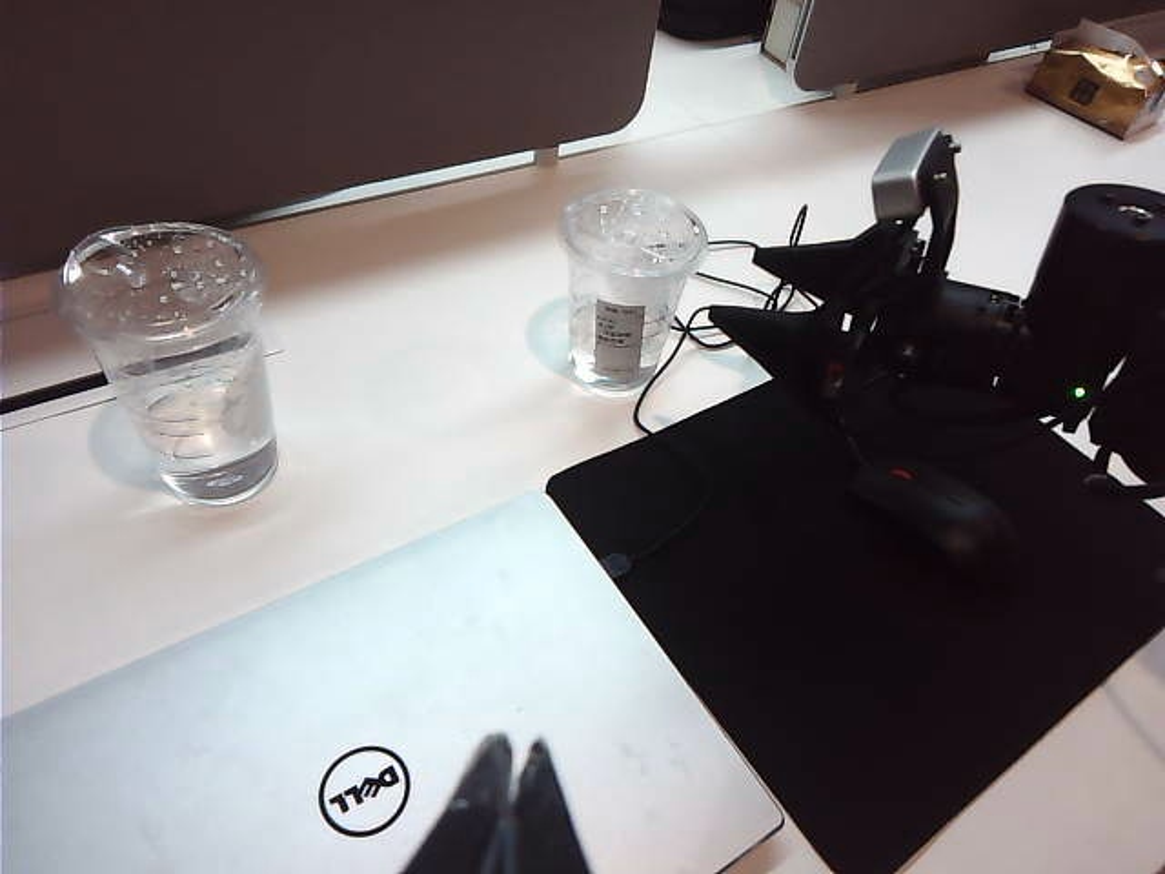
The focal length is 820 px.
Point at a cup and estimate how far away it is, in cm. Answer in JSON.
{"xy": [159, 295], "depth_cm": 40.4}
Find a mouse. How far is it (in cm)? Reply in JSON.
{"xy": [923, 499], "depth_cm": 52.8}
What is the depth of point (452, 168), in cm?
77.9
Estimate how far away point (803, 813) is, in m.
0.41
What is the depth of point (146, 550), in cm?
47.3
